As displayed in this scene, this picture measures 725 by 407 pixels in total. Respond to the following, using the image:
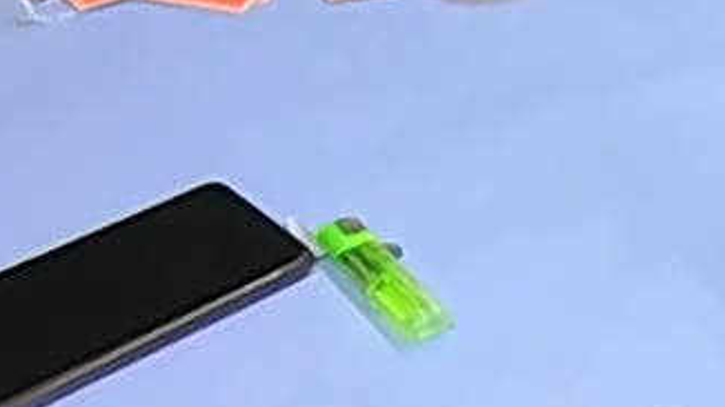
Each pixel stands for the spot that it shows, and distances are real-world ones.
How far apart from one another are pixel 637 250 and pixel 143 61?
29.6 centimetres

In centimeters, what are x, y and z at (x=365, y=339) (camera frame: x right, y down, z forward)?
(0.1, 5.7, 58.3)

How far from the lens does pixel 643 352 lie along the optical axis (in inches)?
22.84

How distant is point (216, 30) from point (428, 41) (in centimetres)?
12.4

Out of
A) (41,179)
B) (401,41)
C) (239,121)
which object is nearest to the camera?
(41,179)

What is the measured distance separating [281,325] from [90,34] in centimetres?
28.8

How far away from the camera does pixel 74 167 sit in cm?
65.0

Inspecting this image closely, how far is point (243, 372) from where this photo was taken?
55.9cm

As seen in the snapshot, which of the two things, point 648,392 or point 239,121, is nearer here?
point 648,392

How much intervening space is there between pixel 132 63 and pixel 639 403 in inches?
13.82

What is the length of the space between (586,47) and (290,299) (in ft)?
0.898

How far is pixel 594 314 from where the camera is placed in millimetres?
599

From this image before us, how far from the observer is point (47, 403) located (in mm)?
543

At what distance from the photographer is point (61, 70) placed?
0.746 metres

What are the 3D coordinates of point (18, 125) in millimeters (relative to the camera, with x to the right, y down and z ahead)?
(-174, -39, 689)

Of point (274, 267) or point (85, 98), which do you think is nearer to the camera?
point (274, 267)

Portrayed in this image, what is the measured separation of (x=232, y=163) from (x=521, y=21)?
0.227m

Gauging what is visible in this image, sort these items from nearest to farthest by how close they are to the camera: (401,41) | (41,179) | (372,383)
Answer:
(372,383) → (41,179) → (401,41)

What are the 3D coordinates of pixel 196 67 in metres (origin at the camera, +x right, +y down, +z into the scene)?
(-0.092, -0.075, 0.762)

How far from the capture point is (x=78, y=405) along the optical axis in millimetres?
545

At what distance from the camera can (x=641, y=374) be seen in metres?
0.570

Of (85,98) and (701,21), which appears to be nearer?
(85,98)

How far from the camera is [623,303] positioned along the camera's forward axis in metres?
0.606
